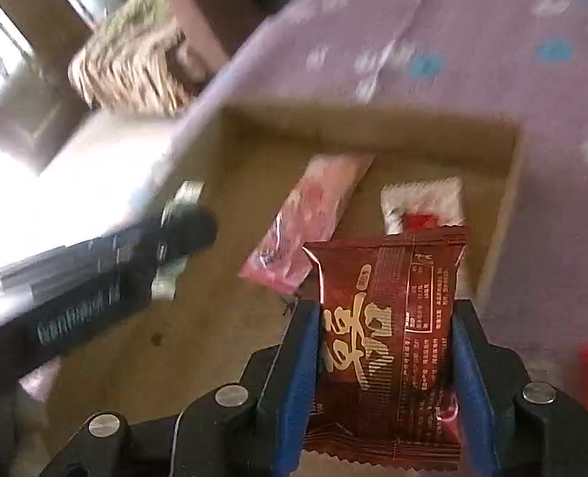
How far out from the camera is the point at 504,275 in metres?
0.18

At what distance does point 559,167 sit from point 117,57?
6.868ft

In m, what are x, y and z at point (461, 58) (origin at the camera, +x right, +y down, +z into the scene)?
(0.108, -0.119, 0.256)

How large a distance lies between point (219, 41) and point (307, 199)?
1233mm

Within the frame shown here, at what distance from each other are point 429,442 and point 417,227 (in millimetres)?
122

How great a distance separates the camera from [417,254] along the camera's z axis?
114 mm

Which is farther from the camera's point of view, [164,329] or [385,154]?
[164,329]

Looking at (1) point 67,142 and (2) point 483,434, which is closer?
(2) point 483,434

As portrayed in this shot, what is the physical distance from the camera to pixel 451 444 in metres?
0.10

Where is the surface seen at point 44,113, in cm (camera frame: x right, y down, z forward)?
(-178.9, -79.7, 261.5)

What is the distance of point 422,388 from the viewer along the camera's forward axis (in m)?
0.10

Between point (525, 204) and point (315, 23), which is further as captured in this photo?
point (315, 23)

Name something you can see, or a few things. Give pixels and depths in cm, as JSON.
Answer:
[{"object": "dark red snack packet", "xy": [388, 343], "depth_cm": 10.4}, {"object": "pink packet", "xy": [309, 218], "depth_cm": 22.4}]

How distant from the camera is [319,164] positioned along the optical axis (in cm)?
24.4

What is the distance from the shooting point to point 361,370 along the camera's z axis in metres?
0.10

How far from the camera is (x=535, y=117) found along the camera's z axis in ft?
0.68

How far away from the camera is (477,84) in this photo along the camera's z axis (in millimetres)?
239

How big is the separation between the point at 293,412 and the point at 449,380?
0.04 meters
